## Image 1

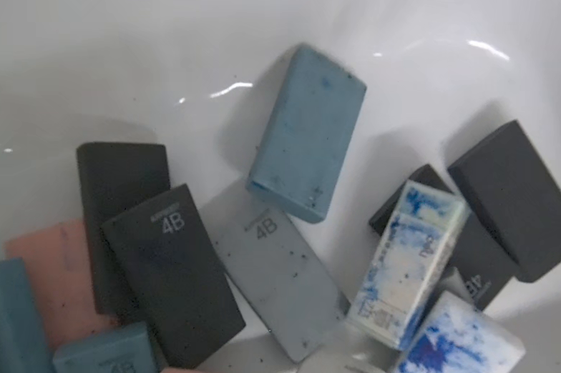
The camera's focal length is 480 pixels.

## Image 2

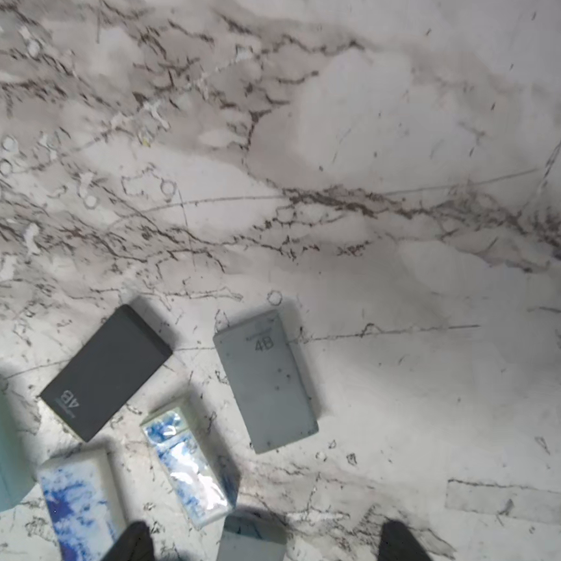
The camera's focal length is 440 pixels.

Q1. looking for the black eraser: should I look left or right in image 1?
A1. right

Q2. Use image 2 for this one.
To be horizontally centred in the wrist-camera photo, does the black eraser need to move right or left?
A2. right

